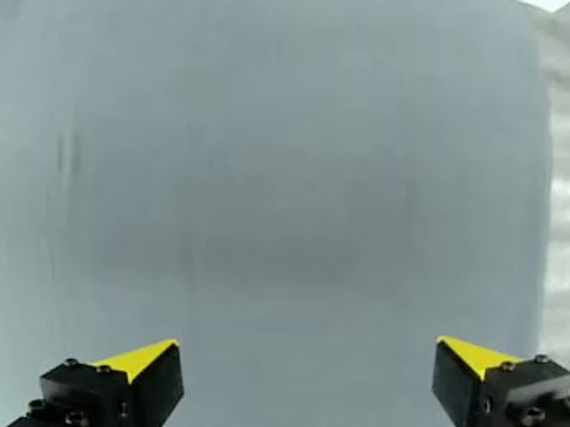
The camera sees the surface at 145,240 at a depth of 33.3 centimetres.
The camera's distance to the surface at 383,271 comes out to 32.0 centimetres.
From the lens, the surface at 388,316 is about 32.0 centimetres away.
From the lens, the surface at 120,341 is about 33.6 centimetres away.
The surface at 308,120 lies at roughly 32.4 centimetres from the camera.
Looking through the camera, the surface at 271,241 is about 32.6 centimetres away.
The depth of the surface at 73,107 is 33.8 centimetres.
